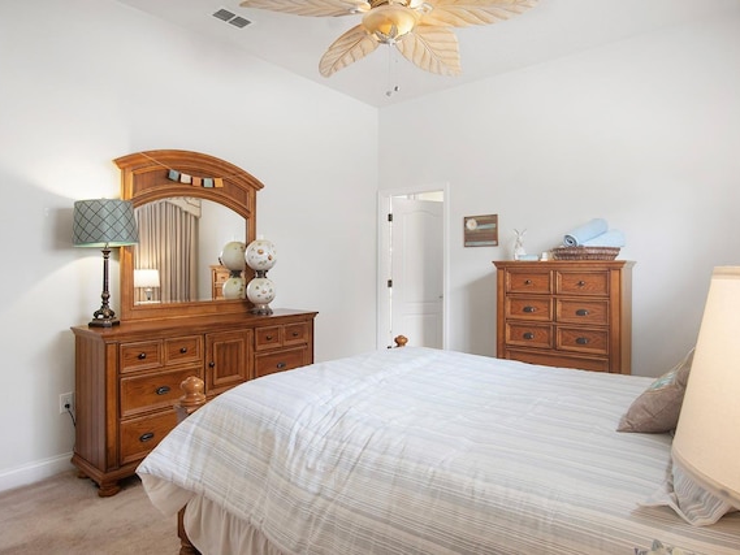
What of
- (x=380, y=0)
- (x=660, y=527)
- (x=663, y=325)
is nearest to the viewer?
(x=660, y=527)

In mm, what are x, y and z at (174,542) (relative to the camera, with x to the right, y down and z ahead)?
(-879, 1197, 2058)

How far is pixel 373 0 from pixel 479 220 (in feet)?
7.96

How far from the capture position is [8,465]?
2607mm

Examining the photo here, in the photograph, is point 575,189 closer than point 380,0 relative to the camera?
No

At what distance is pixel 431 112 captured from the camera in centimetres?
454

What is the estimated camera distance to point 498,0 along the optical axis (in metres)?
2.05

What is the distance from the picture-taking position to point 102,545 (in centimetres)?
203

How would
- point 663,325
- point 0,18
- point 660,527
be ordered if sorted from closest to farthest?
point 660,527
point 0,18
point 663,325

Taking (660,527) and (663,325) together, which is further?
(663,325)

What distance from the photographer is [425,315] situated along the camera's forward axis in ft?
16.9

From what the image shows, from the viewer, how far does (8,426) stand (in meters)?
2.61

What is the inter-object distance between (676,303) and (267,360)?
2.97 m

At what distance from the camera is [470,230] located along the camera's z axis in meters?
4.25

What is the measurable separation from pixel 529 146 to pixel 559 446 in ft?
10.7

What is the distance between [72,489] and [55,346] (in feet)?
2.74

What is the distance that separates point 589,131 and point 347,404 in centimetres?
317

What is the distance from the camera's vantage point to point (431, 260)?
17.1 ft

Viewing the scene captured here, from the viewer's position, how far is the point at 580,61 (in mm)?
3605

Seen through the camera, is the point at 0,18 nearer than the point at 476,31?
Yes

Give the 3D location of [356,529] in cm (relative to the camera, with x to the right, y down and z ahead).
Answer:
(-3, 64, 114)

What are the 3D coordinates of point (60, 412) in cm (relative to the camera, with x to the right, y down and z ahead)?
(-188, 82, 279)

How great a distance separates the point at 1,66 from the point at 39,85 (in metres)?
0.18
